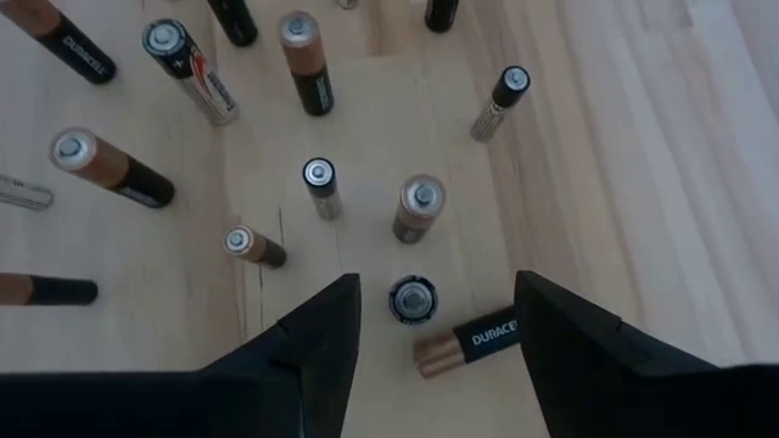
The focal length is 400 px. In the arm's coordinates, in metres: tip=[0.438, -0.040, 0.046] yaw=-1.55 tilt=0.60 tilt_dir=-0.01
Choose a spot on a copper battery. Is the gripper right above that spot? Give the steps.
Copper battery: at (250, 247)
Where the gripper would land: (429, 289)
Error right in the image ≈ -0.054 m
Error up in the image ≈ 0.013 m
Image right, in the arm's axes = (cos(yaw), sin(yaw)) = (cos(-1.55), sin(-1.55)) = (0.021, -1.000)
Image up, in the arm's axes = (-sin(yaw), cos(yaw)) = (1.000, 0.021)
Move = error right × image right + error up × image up = -0.054 × (0.021, -1.000) + 0.013 × (1.000, 0.021) = (0.012, 0.054) m
Goal = tip + move = (0.438, -0.040) + (0.012, 0.054) = (0.450, 0.014) m
Length of the move = √(0.012² + 0.054²) = 0.055 m
Lined up (within 0.02 m)? 0.055 ≥ 0.02, so no
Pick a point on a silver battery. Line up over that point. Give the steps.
Silver battery: at (26, 195)
Where the gripper would land: (429, 289)
Error right in the image ≈ -0.151 m
Error up in the image ≈ 0.037 m
Image right, in the arm's axes = (cos(yaw), sin(yaw)) = (cos(-1.55), sin(-1.55)) = (0.021, -1.000)
Image up, in the arm's axes = (-sin(yaw), cos(yaw)) = (1.000, 0.021)
Move = error right × image right + error up × image up = -0.151 × (0.021, -1.000) + 0.037 × (1.000, 0.021) = (0.034, 0.152) m
Goal = tip + move = (0.438, -0.040) + (0.034, 0.152) = (0.472, 0.112) m
Length of the move = √(0.034² + 0.152²) = 0.156 m
Lined up to begin with (within 0.02 m)? 0.156 ≥ 0.02, so no
